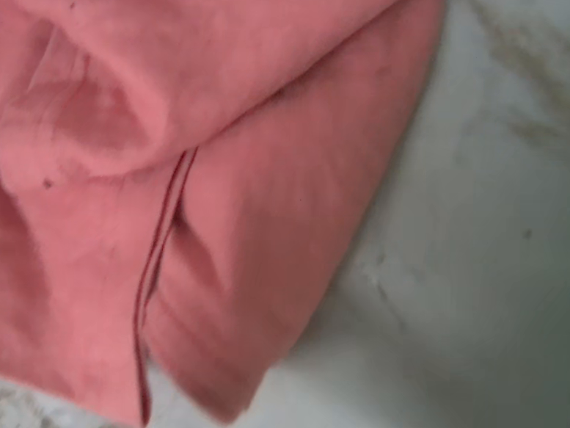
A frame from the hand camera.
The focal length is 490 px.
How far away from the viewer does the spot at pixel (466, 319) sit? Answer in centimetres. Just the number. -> 14.0
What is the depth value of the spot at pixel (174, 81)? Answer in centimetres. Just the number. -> 13.4
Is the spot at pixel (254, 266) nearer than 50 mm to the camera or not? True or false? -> False
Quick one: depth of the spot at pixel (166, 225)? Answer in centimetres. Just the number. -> 12.9
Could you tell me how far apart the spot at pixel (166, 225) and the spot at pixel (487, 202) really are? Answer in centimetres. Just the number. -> 8.4
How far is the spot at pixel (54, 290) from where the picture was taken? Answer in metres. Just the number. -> 0.150
